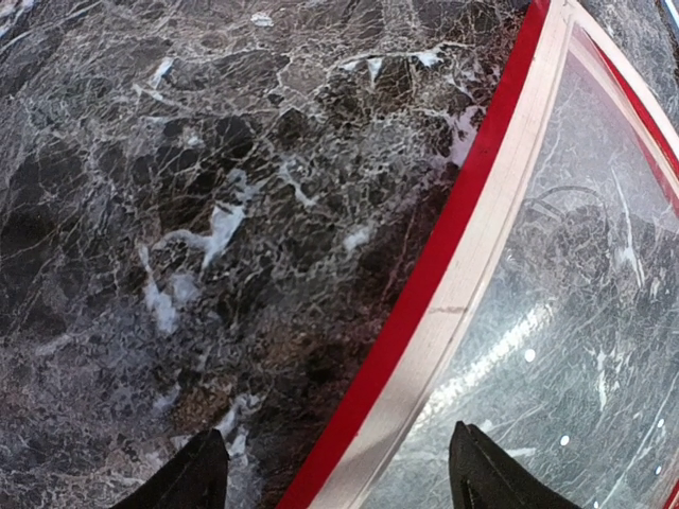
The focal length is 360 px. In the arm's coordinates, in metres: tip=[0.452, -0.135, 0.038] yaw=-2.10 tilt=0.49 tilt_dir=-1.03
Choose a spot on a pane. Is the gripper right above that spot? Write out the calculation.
Pane: pixel (564, 366)
Where the gripper would land: (334, 440)
Gap right in the image ≈ 0.112 m
Gap up in the image ≈ 0.002 m
Image right, in the arm's axes = (cos(yaw), sin(yaw)) = (cos(-2.10), sin(-2.10)) = (-0.505, -0.863)
Image up, in the arm's axes = (-sin(yaw), cos(yaw)) = (0.863, -0.505)
Move = gap right × image right + gap up × image up = 0.112 × (-0.505, -0.863) + 0.002 × (0.863, -0.505) = (-0.055, -0.098) m
Goal = tip + move = (0.452, -0.135) + (-0.055, -0.098) = (0.397, -0.233) m
Length of the move = √((-0.055)² + (-0.098)²) = 0.112 m
Lined up (within 0.02 m)? 0.112 ≥ 0.02, so no
